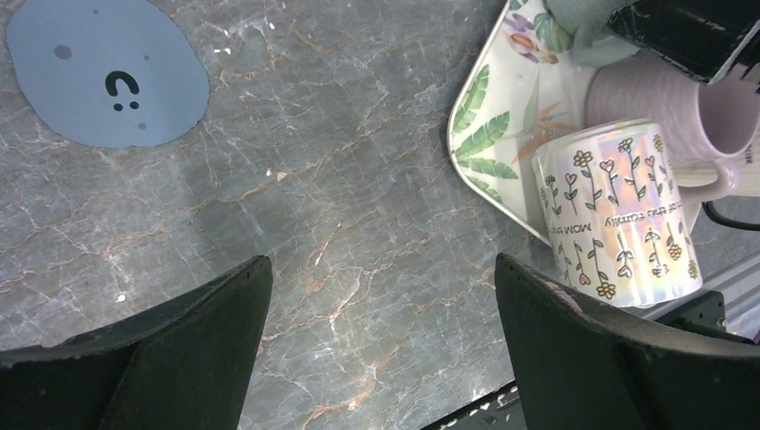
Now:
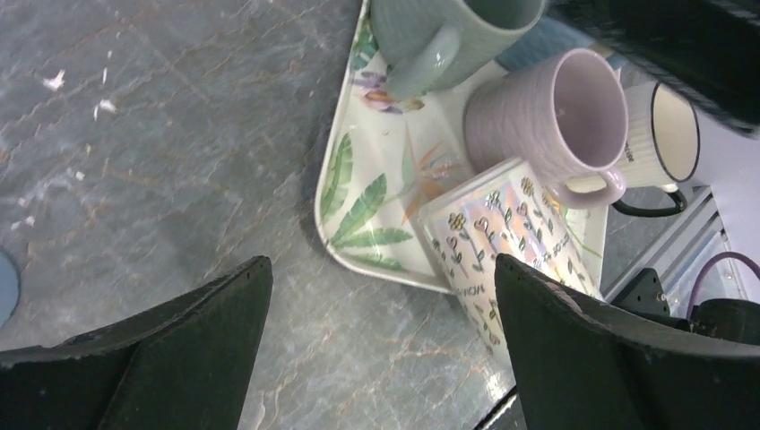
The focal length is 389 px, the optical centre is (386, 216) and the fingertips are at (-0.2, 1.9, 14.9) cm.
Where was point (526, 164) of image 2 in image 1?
[658, 125]
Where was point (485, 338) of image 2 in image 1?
[573, 279]
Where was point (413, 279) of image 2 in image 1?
[512, 213]
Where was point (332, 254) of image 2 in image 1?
[454, 164]
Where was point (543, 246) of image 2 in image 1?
[660, 200]
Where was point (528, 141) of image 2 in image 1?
[658, 112]
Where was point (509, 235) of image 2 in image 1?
[632, 181]
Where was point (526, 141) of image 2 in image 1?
[657, 111]
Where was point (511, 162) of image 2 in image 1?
[645, 119]
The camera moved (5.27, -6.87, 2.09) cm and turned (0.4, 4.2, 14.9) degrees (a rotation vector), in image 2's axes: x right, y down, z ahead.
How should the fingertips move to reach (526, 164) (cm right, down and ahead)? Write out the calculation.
Match in image 1: (658, 125)
Lens distortion: small
Without the rotation = (658, 125) rotated by (-0.4, -4.2, -14.9) degrees = (587, 72)
Disparity in y = 72 - 164 = -92 px
Pixels from centre = 72 - 216 = -144 px
Depth = (focal length · move down - pixels from centre · move ahead) / disparity = (389 · (-6.87) - (-144) · 2.09) / (-92) = (-2672.43 - (-300.96)) / (-92) = -2371.47 / (-92) = 25.8 cm
Right of the camera = (x - centre x) · depth / focal length = (526 - 386) · 25.8 / 389 = 9.3 cm
Down from the camera = (y - centre y) · depth / focal length = (164 - 216) · 25.8 / 389 = -3.4 cm
From the fingertips = (right, down, depth) - fingertips = (9.3, -3.4, 25.8) - (-0.2, 1.9, 14.9) = (9.5, -5.3, 10.9) cm
Between the fingers? no
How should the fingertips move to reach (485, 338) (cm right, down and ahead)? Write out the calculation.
Match in image 1: (573, 279)
Lens distortion: small
Without the rotation = (573, 279) rotated by (-0.4, -4.2, -14.9) degrees = (549, 235)
Disparity in y = 235 - 338 = -103 px
Pixels from centre = 235 - 216 = 19 px
Depth = (focal length · move down - pixels from centre · move ahead) / disparity = (389 · (-6.87) - 19 · 2.09) / (-103) = (-2672.43 - 39.71) / (-103) = -2712.14 / (-103) = 26.3 cm
Right of the camera = (x - centre x) · depth / focal length = (485 - 386) · 26.3 / 389 = 6.7 cm
Down from the camera = (y - centre y) · depth / focal length = (338 - 216) · 26.3 / 389 = 8.2 cm
From the fingertips = (right, down, depth) - fingertips = (6.7, 8.2, 26.3) - (-0.2, 1.9, 14.9) = (6.9, 6.3, 11.4) cm
Between the fingers? no
